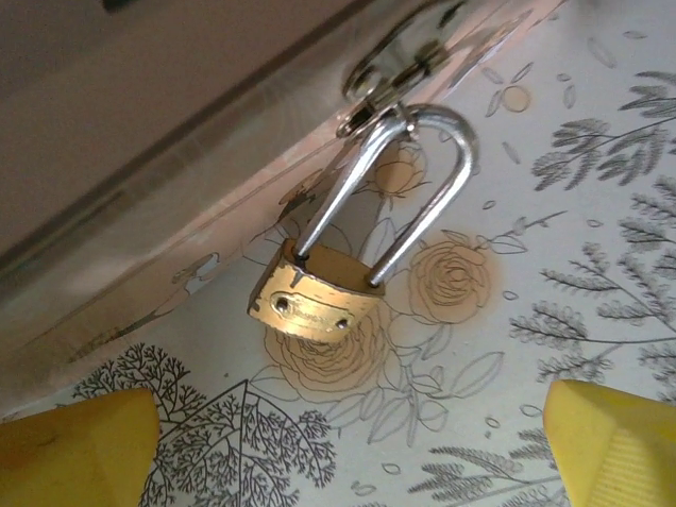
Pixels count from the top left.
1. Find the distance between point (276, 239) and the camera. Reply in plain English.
Point (276, 239) sits about 5.2 inches away.
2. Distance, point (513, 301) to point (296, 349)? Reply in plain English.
About 2.8 inches.
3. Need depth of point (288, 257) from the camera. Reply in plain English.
Around 4.0 inches.
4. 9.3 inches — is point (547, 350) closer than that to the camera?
Yes
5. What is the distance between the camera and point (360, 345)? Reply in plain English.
I'd say 5.1 inches.
